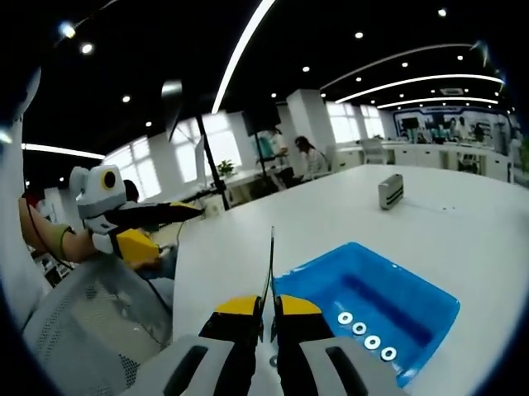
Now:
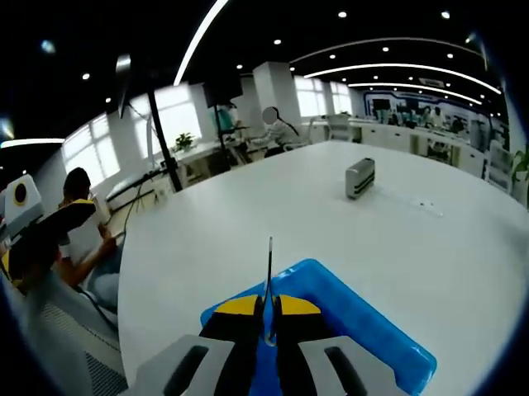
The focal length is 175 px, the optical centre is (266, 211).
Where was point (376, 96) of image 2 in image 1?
[405, 115]
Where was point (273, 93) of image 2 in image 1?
[307, 120]
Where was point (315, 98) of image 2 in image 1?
[348, 123]
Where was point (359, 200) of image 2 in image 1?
[391, 210]
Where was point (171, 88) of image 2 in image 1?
[211, 115]
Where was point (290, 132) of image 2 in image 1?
[327, 158]
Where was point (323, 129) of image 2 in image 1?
[358, 154]
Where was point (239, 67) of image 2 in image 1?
[273, 95]
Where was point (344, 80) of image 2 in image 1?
[373, 102]
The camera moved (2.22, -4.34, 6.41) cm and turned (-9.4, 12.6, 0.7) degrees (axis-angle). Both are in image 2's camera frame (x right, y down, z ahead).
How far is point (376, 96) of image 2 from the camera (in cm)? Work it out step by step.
Same point in image 1: (405, 115)
Lens distortion: too large to triangulate
Estimated depth ≈ 445.9 cm
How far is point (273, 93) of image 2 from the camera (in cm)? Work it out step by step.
Same point in image 1: (307, 120)
Lens distortion: too large to triangulate
Estimated depth ≈ 319.1 cm
